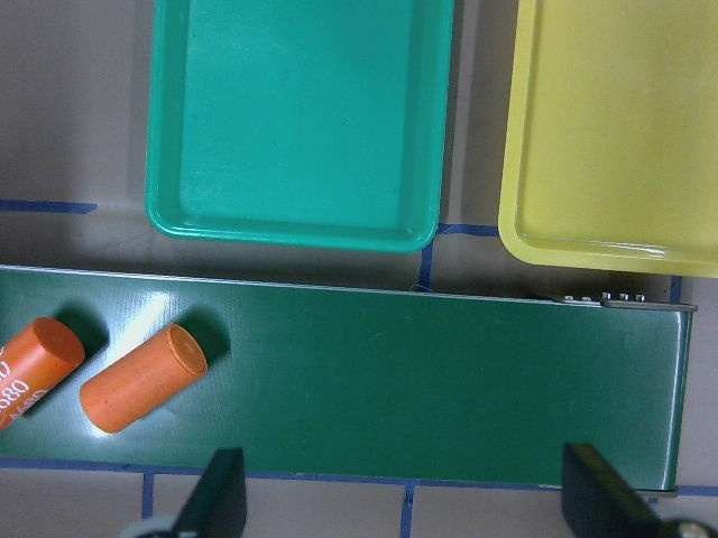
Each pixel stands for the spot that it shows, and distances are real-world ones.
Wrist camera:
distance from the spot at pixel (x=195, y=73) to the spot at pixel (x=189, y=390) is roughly 0.27 metres
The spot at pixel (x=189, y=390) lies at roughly 0.41 metres from the camera.
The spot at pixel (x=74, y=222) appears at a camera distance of 0.47 metres.
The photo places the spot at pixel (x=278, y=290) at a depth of 0.41 metres.
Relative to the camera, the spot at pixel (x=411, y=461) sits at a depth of 0.42 metres.
